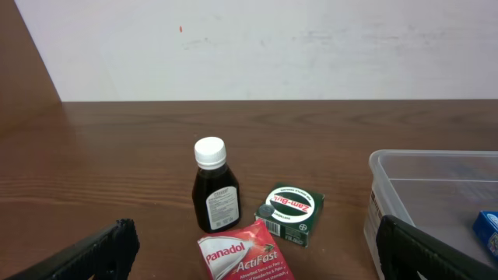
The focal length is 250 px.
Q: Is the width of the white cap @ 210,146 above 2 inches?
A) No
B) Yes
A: A) No
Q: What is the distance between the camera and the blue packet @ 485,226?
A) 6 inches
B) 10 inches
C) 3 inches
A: B) 10 inches
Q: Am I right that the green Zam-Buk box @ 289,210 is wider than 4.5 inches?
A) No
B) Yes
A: A) No
